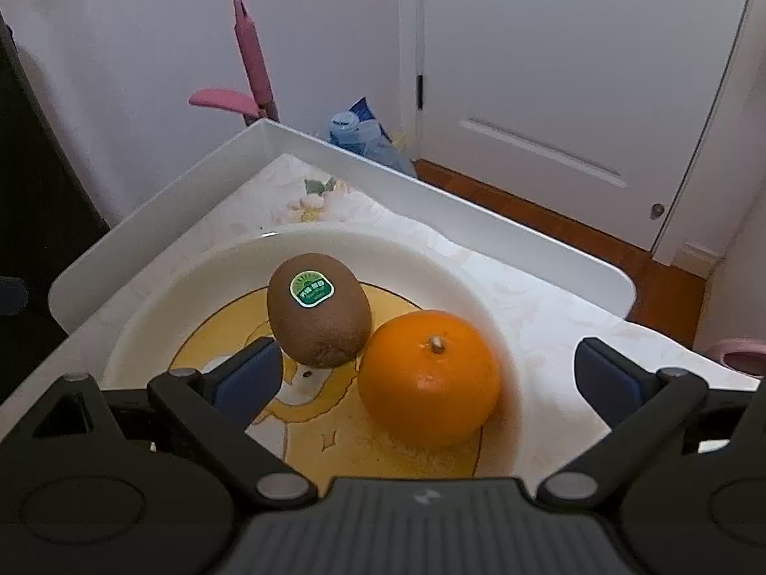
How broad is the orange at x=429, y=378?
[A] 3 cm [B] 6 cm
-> [B] 6 cm
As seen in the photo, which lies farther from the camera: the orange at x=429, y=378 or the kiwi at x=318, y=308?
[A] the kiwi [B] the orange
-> [A] the kiwi
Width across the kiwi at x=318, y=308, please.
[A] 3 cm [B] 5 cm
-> [B] 5 cm
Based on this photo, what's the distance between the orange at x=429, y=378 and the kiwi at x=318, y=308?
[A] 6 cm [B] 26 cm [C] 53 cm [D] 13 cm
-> [A] 6 cm
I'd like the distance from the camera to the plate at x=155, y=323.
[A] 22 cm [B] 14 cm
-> [A] 22 cm
